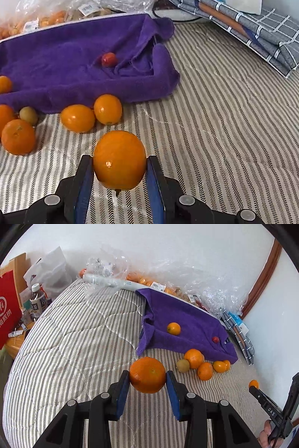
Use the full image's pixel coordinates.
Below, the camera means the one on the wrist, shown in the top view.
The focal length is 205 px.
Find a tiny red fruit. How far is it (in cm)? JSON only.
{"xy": [108, 59], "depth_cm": 28.7}
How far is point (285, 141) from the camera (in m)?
0.167
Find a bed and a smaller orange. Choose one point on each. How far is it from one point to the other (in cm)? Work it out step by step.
Bed: pixel (248, 116), depth ≈ 20.5 cm
Smaller orange: pixel (119, 160), depth ≈ 10.6 cm
Gap across the image ≈ 15.2 cm
Depth gap = 20.5 − 10.6 = 9.9 cm
Distance = √(gap across the image² + depth gap²) = √(15.2² + 9.9²) = 18.1 cm
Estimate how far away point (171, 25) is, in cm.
33.8
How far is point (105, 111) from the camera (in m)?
0.214
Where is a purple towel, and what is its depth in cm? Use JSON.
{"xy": [66, 69], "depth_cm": 31.6}
